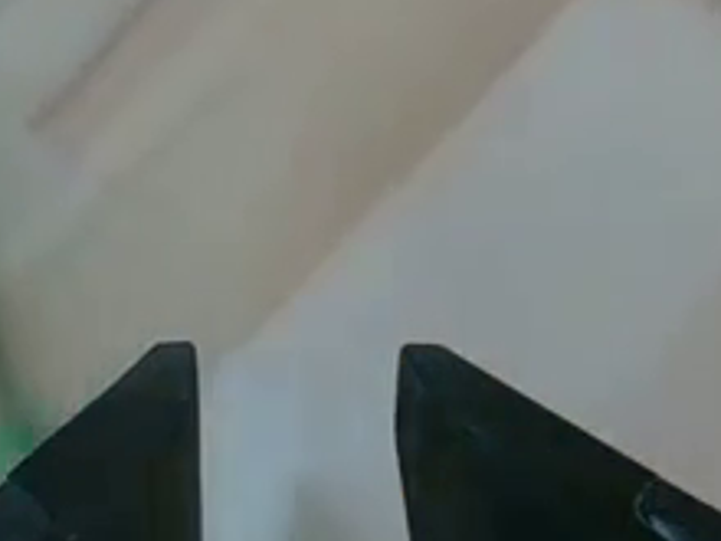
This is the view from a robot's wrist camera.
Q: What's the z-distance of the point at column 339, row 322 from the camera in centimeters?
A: 16.1
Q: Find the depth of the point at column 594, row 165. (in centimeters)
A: 16.7
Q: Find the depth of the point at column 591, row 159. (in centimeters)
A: 16.7
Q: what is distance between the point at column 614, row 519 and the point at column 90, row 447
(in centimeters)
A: 3.7
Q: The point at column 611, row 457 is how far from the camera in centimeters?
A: 8.3
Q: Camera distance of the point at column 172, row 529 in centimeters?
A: 7.9
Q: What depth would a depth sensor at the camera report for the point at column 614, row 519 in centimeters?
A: 7.3
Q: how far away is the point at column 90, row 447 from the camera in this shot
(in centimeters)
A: 7.9
